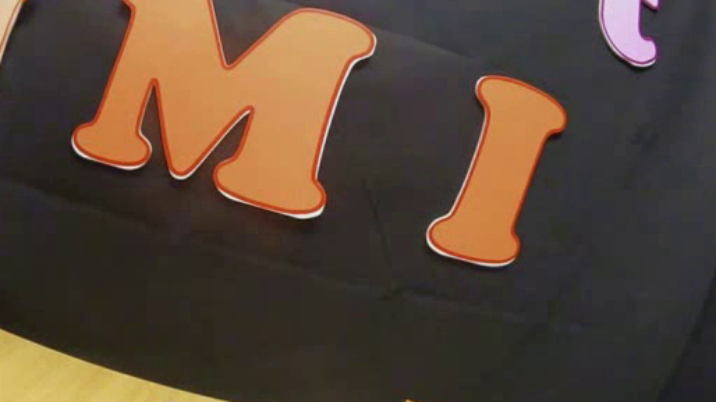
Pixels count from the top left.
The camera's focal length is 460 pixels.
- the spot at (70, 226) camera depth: 522 millimeters
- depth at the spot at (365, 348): 623 millimeters
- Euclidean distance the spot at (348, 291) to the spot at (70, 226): 404 millimeters
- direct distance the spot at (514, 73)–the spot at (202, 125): 444 millimeters
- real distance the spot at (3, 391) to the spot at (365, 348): 536 millimeters
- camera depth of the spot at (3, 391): 414 millimeters
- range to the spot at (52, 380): 494 millimeters
